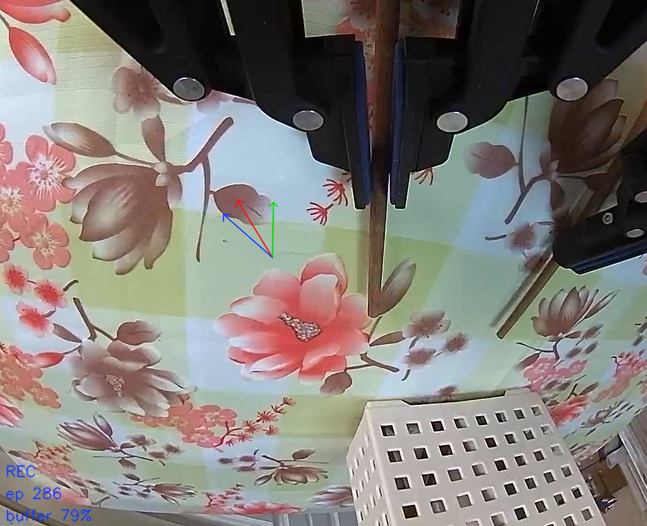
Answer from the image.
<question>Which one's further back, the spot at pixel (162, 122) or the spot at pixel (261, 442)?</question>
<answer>spot at pixel (261, 442)</answer>
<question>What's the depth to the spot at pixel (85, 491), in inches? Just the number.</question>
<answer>12.2</answer>
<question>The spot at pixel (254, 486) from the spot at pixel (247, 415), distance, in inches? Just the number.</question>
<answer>5.4</answer>
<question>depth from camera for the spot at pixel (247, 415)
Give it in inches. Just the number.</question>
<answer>8.9</answer>
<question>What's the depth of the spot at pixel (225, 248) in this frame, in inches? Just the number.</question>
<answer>6.0</answer>
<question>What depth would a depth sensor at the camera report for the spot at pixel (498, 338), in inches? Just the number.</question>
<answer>8.2</answer>
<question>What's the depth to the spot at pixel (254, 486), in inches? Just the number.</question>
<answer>12.1</answer>
